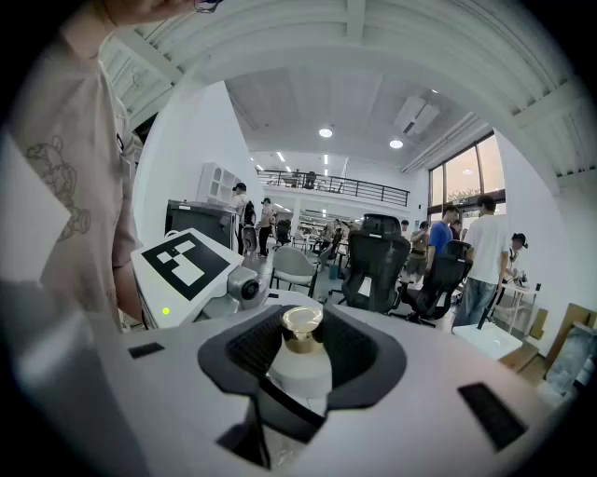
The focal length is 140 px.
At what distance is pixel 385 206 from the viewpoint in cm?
481.8

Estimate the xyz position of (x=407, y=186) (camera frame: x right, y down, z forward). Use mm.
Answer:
(4174, -2029, 4649)

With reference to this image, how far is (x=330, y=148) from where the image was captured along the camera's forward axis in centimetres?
469.1

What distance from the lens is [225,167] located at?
2.334m

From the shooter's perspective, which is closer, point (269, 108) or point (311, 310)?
point (311, 310)

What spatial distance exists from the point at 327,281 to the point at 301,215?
3475mm

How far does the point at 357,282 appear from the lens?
1117mm

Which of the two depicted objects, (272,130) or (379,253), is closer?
(379,253)

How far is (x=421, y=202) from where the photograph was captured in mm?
4040

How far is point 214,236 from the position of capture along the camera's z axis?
3.531 feet

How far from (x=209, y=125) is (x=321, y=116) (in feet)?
12.367

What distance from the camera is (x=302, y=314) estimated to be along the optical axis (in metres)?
0.101

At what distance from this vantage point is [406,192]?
4.601 m

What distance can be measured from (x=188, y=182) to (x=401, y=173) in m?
6.612

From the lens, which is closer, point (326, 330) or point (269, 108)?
point (326, 330)

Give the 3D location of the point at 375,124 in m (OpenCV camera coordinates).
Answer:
(2.399, -3.715, 3.547)

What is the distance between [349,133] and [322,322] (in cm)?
592.7

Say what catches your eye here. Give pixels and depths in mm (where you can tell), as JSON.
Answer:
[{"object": "gold cap", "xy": [301, 327], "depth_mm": 93}, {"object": "bottle", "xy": [301, 365]}]
